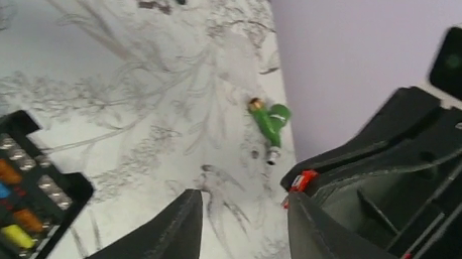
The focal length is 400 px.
**Question:** Tell me the distance from the viewpoint to the thin orange fuse at (0, 168). (Unit: mm) A rough figure will do. Just the number.
**Answer:** 255

**Question:** At what distance from the camera does the yellow fuse at (11, 232) appear? (Unit: mm) A rough figure will do. Just the number.
**Answer:** 253

**Question:** Should the hand be moved left or right to match up with the thin orange fuse at (0, 168)?
**Answer:** left

**Question:** The yellow fuse at (11, 232), left of the hand or right of it?
**Answer:** left

